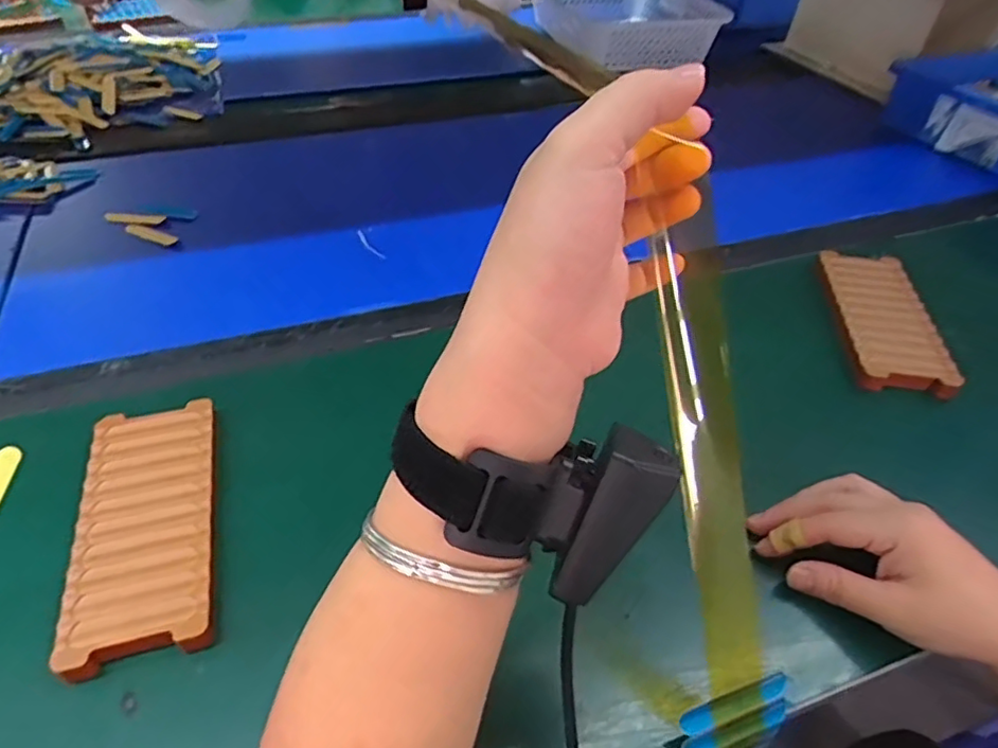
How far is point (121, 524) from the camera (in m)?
0.376
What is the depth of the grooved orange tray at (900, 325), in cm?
58.3
